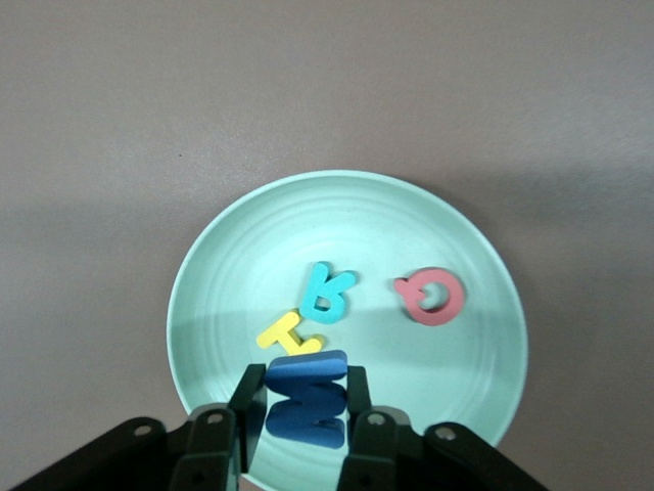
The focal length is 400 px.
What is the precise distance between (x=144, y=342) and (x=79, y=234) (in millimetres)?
81

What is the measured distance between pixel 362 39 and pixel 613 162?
15.0 centimetres

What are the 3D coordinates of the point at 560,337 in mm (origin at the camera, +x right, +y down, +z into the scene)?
(134, 51, 228)

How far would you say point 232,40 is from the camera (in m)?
0.222

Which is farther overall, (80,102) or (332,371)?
(80,102)

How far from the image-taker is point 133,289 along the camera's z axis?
25.6 centimetres

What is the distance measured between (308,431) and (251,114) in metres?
0.171

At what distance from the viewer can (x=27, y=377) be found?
277mm

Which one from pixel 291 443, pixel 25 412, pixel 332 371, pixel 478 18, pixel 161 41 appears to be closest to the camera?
pixel 332 371

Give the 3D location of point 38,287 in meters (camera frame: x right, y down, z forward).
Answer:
(-0.197, 0.026, 0.264)

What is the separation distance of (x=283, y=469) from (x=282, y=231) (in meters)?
0.148

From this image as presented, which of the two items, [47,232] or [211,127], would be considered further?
[47,232]

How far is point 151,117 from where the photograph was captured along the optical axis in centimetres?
23.5

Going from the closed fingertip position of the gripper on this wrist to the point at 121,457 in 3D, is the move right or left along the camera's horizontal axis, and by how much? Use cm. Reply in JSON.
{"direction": "left", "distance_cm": 4.2}

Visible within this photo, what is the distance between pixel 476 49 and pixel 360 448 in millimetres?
202

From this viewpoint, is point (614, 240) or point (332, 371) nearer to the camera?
point (332, 371)

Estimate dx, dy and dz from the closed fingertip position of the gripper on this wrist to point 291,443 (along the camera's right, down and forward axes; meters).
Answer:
(-0.014, 0.061, 0.087)

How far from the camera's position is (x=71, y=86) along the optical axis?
238 mm

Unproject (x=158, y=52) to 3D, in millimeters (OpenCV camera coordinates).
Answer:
(-100, -115, 228)

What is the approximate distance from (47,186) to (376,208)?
8.25 inches

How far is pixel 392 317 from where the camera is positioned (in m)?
0.233

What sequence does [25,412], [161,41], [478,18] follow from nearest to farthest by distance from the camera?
[478,18] < [161,41] < [25,412]

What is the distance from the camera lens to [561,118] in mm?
208

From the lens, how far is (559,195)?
21.5cm

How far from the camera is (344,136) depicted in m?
0.224

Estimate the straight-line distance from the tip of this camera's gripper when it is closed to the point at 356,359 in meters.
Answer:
0.080

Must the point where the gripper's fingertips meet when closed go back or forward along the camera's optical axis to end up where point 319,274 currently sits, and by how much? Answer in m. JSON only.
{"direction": "forward", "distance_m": 0.064}
